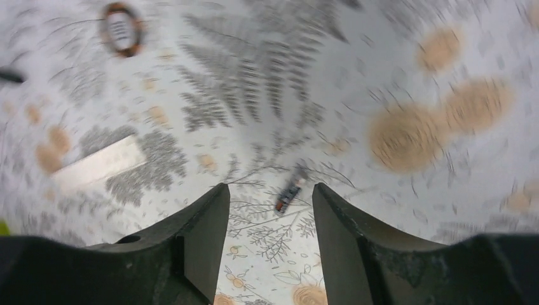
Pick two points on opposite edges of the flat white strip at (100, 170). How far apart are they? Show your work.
Physical size ≈ 3.1 cm
Edge pixels: (92, 154), (105, 181)
Apparent size = √((105 - 92)² + (181 - 154)²) = 30 px
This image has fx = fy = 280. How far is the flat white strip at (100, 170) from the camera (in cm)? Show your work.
Distance from the camera = focal length · physical size / apparent size = 280 · 3.1 / 30 = 28.9 cm
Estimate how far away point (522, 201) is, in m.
0.168
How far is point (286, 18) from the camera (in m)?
0.174
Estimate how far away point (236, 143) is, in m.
0.220
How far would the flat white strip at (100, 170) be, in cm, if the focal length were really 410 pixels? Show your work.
Distance from the camera = focal length · physical size / apparent size = 410 · 3.1 / 30 = 42.4 cm
